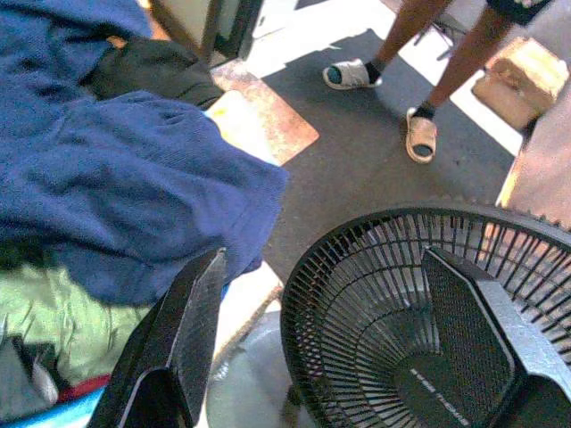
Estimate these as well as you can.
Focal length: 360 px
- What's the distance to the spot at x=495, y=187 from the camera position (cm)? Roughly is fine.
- 135 cm
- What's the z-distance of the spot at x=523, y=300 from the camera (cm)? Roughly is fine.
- 25 cm
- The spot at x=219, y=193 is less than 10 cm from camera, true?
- no
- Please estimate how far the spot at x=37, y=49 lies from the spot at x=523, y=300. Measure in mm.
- 382 mm
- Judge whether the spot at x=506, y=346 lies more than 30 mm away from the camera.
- yes
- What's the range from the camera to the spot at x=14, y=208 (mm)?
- 166 mm
